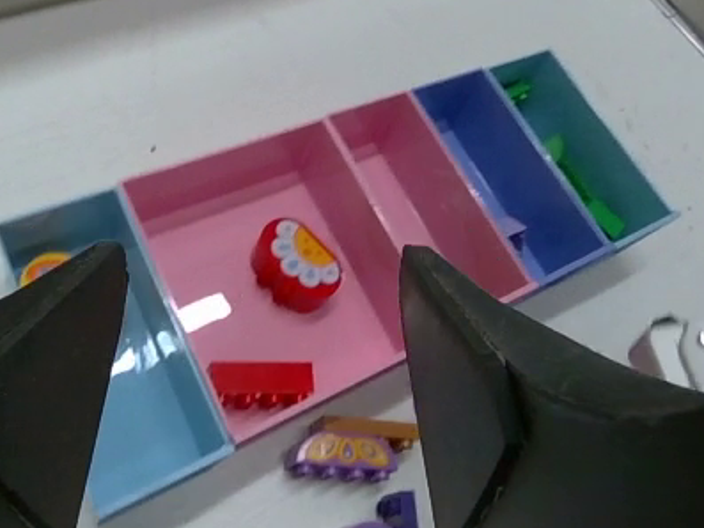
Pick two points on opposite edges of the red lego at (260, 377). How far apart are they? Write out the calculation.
Physical size ≈ 2.7 cm
Opposite edges: (260, 362), (260, 406)
Size in the image = 406 − 362 = 44 px
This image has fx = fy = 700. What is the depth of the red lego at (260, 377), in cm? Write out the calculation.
Depth = focal length × physical size ÷ size in the image = 700 × 2.7 ÷ 44 = 43.0 cm
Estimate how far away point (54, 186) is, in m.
0.48
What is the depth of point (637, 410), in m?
0.06
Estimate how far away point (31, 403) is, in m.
0.10
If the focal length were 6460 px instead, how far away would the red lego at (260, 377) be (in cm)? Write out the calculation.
Depth = focal length × physical size ÷ size in the image = 6460 × 2.7 ÷ 44 = 396.4 cm
